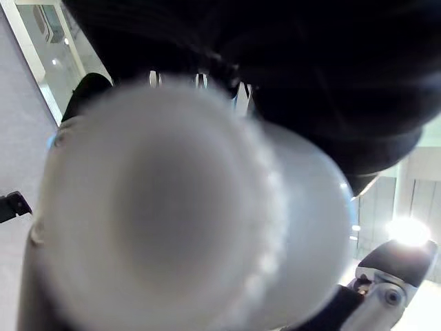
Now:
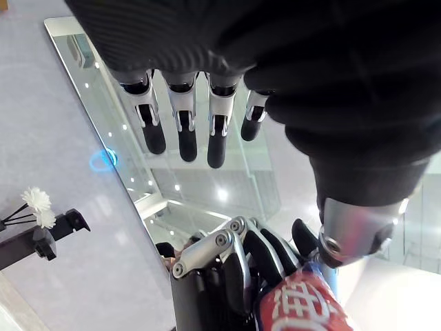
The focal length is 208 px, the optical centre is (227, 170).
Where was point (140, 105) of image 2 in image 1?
moved
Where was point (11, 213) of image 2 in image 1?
out of view
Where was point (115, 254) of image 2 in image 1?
hidden
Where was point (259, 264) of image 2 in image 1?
moved
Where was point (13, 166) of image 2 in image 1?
out of view
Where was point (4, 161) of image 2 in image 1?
out of view
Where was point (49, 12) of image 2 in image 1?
out of view
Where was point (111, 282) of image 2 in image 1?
hidden
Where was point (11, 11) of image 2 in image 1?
out of view
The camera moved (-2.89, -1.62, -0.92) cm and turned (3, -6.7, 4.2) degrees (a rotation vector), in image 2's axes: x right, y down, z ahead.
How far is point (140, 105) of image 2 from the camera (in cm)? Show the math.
Same point in image 1: it moved, so can't triangulate
Depth ≈ 12.6 cm
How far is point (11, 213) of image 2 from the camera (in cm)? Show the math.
Same point in image 1: out of view, so can't triangulate
Depth ≈ 38.5 cm
